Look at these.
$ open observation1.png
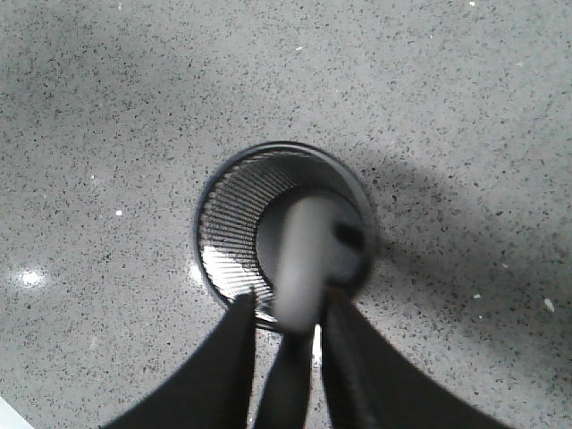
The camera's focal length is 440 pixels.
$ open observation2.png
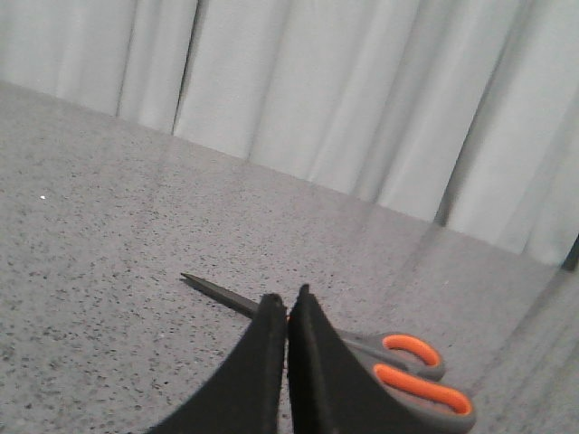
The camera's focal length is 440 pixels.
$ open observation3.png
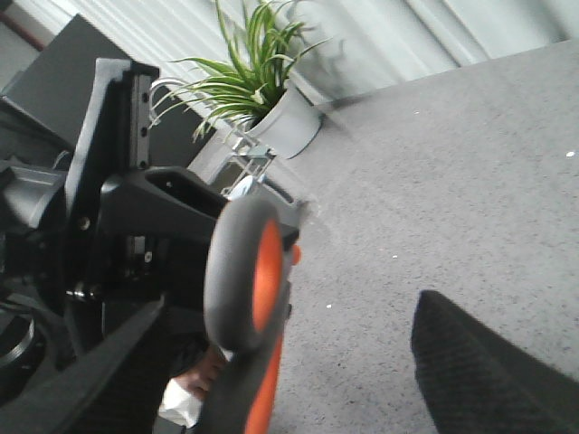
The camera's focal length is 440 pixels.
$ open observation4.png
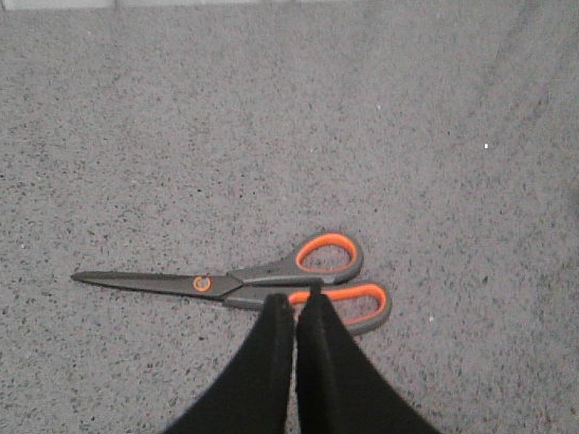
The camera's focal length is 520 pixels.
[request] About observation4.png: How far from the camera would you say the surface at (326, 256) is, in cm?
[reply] 36.3 centimeters.
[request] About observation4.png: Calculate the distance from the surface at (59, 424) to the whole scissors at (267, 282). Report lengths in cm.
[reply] 13.4 centimeters.
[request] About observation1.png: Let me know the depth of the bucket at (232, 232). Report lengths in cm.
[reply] 26.1 centimeters.
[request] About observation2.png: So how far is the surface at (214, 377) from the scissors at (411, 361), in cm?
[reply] 24.3 centimeters.
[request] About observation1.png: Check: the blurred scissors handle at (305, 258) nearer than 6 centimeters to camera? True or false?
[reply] False.
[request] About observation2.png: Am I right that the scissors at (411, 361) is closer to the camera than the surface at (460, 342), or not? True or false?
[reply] True.
